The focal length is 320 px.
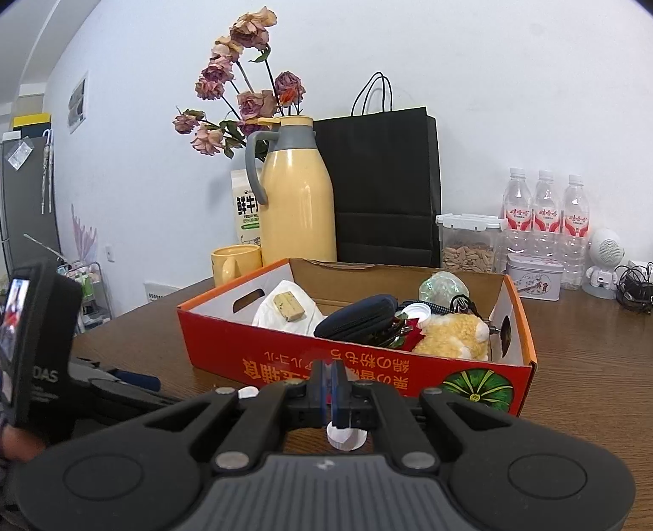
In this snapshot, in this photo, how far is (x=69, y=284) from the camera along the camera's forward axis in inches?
5.33

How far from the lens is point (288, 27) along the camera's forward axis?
0.682 meters

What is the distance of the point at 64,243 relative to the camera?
6.153ft

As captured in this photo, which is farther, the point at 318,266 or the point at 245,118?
the point at 245,118

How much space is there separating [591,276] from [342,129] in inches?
23.09

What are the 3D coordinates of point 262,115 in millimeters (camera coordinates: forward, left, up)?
(566, 125, 298)

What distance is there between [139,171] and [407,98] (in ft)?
3.569

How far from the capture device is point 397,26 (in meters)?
0.563

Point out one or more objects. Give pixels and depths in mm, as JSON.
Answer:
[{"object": "black paper bag", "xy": [382, 186], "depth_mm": 576}, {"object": "tin", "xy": [535, 277], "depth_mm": 449}, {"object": "yellow thermos", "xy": [299, 198], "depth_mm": 517}, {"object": "seed jar", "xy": [469, 241], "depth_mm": 499}, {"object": "yellow plush toy", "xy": [452, 335], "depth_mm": 248}, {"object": "box", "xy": [412, 369], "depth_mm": 201}]

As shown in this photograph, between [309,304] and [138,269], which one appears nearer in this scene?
[309,304]

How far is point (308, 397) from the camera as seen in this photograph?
0.091m

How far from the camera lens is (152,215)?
1.135m

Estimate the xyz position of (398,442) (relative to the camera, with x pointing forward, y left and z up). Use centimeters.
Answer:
(5.9, -1.6, -3.8)

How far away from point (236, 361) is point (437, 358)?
181 mm

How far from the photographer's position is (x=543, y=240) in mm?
498

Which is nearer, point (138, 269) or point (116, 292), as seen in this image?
point (138, 269)

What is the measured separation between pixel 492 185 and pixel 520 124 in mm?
149

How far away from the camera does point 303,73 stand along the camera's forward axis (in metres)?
0.703
